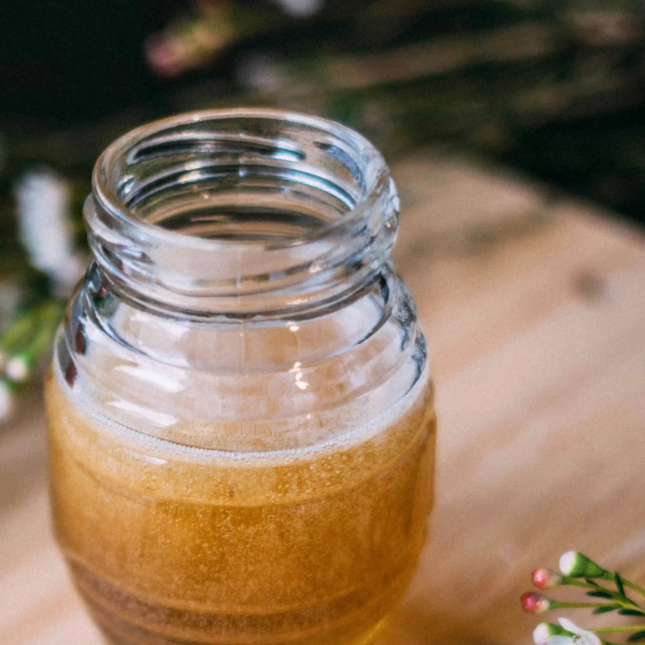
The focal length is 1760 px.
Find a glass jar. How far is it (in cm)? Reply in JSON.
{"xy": [241, 414], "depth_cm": 27.4}
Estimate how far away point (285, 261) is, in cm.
26.5
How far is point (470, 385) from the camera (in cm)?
39.7
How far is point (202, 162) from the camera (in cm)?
29.8
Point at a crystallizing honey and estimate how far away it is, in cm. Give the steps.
Position in the image: (240, 550)
Edge pixels: (65, 553), (420, 548)
Size in pixels = sqrt((420 - 65)^2 + (553 - 548)^2) = 355 px
Actual size: about 5.8 cm
Depth = focal length * actual size / size in pixels = 1760 * 5.8 / 355 = 28.8 cm
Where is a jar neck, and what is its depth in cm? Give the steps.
Position in the image: (241, 215)
Edge pixels: (87, 218), (397, 213)
Size in pixels = sqrt((397 - 87)^2 + (218 - 213)^2) = 310 px
Actual size: about 5.0 cm
Depth = focal length * actual size / size in pixels = 1760 * 5.0 / 310 = 28.4 cm
